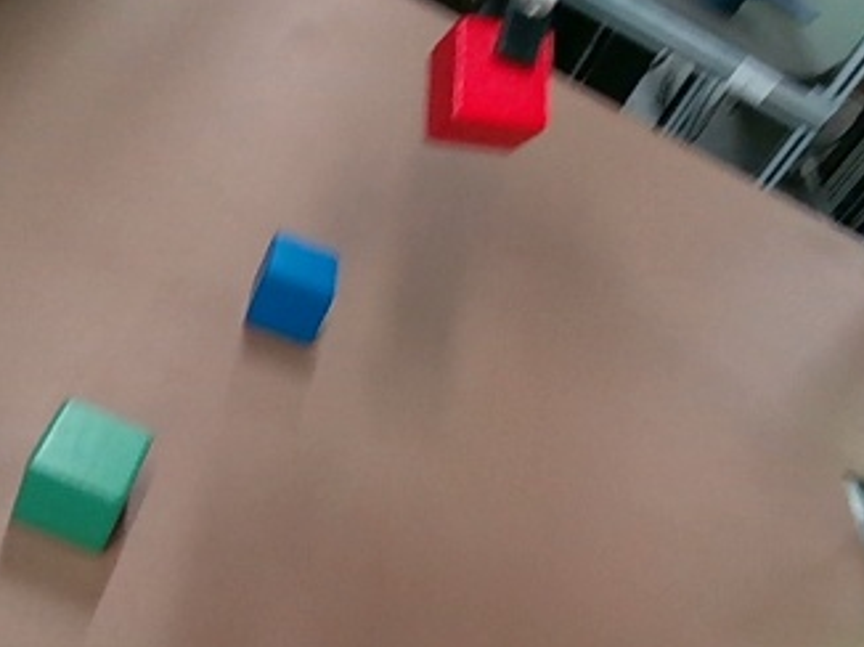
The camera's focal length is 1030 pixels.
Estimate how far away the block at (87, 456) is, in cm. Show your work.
True size ≈ 7.1 cm
Edge pixels: (55, 537), (106, 412)
Size in pixels = √((106 - 55)² + (537 - 412)²) = 135 px
Depth = focal length · true size / size in pixels = 1030 · 7.1 / 135 = 54.2 cm
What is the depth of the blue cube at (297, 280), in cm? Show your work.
True size ≈ 6.8 cm
Edge pixels: (278, 333), (311, 244)
Size in pixels = √((311 - 278)² + (333 - 244)²) = 95 px
Depth = focal length · true size / size in pixels = 1030 · 6.8 / 95 = 73.7 cm
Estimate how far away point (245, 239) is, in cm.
81.0
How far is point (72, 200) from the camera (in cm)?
75.0
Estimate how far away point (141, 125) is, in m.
0.86
